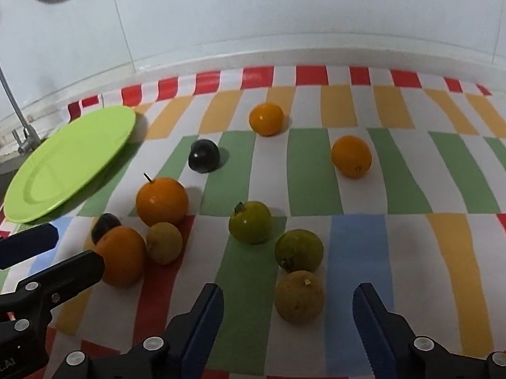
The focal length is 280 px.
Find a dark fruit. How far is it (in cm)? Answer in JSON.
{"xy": [204, 159], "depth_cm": 22.6}
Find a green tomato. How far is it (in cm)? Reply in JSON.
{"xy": [249, 223], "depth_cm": 17.0}
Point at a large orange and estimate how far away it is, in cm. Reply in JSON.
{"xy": [163, 200], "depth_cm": 17.8}
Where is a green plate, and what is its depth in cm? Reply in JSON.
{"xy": [68, 159], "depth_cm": 28.0}
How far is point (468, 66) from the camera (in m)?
0.325
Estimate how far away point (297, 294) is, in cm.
13.8
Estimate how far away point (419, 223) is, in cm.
18.7
